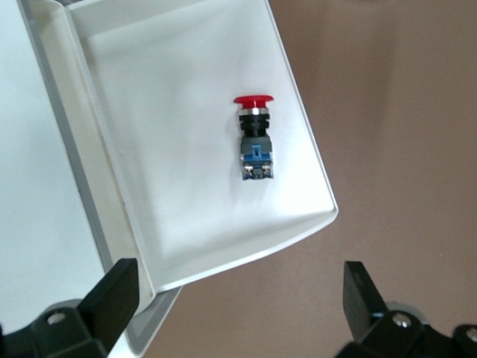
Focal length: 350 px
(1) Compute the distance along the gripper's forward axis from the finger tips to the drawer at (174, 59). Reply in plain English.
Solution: Looks like 0.209 m.
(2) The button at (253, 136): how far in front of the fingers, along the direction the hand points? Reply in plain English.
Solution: 0.171 m from the fingertips.
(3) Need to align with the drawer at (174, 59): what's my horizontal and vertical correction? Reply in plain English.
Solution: Move 0.082 m to the left and 0.121 m up.
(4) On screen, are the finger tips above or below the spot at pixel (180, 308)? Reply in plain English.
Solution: In the image, the finger tips are above the spot at pixel (180, 308).
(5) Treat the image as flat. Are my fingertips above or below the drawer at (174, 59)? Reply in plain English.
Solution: In the image, the fingertips are below the drawer at (174, 59).
